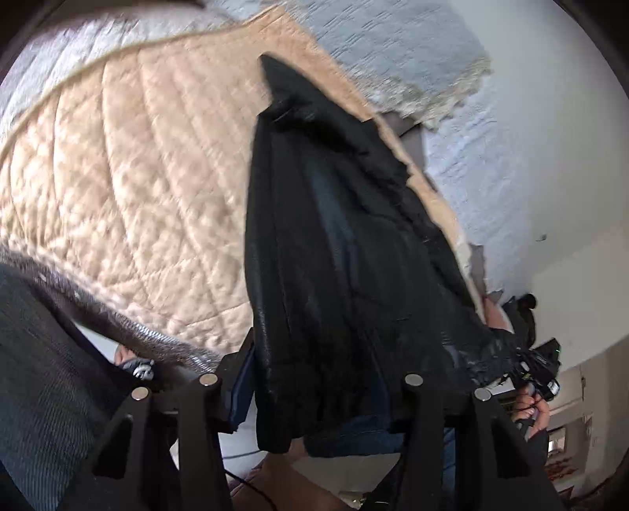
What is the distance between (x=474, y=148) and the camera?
600mm

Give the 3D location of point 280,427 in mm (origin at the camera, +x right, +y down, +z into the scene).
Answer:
(-13, 67, 85)

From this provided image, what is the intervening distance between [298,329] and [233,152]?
108 millimetres

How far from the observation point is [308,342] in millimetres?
108

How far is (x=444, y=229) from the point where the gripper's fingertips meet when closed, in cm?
73.0

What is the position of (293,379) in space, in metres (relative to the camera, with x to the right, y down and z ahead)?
(-0.008, 0.047, 0.095)

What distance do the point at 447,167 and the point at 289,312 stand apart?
2.578ft

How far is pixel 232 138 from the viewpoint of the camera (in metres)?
0.131

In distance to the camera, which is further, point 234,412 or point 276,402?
point 276,402

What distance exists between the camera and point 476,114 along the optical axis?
1.697 ft

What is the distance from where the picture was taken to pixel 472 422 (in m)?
0.049

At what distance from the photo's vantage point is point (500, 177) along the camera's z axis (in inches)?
26.84

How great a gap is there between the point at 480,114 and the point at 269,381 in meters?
0.896

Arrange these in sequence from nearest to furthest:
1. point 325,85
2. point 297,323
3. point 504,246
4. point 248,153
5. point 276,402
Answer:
1. point 276,402
2. point 297,323
3. point 248,153
4. point 325,85
5. point 504,246

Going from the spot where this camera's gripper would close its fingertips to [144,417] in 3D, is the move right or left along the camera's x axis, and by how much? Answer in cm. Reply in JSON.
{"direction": "left", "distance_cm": 4.8}

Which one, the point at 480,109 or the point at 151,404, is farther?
the point at 480,109

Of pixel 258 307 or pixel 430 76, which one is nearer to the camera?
pixel 258 307

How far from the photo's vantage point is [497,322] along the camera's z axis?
1060 mm

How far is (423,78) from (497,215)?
709 mm

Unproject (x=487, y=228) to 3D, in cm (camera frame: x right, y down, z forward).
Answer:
(79.4, -18.0, 87.0)

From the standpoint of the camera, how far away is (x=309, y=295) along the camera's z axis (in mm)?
118

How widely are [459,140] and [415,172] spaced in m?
0.201

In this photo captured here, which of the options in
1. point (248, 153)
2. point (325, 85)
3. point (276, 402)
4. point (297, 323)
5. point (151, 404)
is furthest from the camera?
point (325, 85)

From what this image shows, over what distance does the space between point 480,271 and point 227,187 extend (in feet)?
4.572

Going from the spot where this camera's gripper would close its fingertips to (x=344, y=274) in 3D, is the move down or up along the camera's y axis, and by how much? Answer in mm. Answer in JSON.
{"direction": "up", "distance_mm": 31}

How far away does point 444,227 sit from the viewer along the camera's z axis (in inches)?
27.49

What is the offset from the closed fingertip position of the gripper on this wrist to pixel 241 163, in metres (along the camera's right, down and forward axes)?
(-0.042, -0.098, 0.001)
